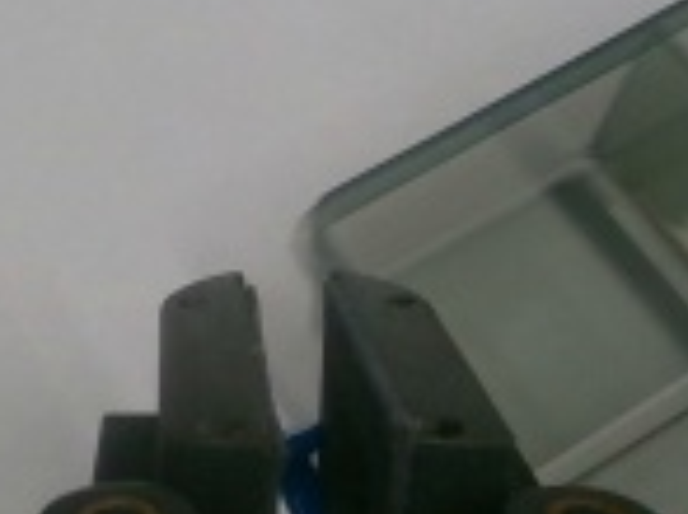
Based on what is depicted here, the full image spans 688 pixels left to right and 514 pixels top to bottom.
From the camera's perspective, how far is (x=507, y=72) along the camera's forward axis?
21.4 cm

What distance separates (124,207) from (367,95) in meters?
0.054

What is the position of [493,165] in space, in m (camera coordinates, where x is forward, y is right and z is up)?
(0.183, 0.025, 0.015)

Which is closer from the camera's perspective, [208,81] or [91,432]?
[91,432]

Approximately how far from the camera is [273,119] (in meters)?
0.206

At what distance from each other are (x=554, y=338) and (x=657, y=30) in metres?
0.054

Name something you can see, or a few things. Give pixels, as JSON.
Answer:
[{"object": "small blue pushpin", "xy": [301, 488]}]

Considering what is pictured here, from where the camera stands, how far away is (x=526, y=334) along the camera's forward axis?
7.40 inches

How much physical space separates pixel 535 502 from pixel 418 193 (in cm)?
9.8

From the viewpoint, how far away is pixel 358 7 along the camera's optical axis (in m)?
0.219

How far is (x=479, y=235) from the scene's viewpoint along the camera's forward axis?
195 mm

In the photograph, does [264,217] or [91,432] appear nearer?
[91,432]

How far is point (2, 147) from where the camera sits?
19.9 cm

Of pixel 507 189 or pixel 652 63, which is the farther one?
pixel 507 189

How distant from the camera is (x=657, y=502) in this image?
0.177 meters

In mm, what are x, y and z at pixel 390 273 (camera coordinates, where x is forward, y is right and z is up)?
(191, 8, -3)

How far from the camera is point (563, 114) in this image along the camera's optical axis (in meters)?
0.180
